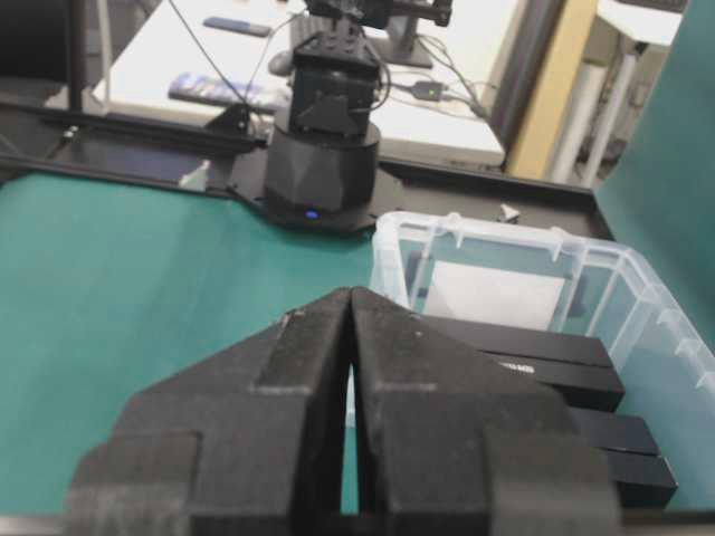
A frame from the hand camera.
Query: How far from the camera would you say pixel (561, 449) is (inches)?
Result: Approximately 3.1 in.
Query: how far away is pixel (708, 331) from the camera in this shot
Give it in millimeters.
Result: Close to 677 mm.
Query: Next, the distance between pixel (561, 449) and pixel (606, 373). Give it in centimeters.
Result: It's about 39.8 cm.
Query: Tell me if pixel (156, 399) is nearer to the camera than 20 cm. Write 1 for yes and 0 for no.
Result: 1
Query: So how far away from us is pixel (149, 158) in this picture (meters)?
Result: About 0.900 m from the camera.
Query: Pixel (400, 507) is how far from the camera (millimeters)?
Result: Looks like 73 mm.
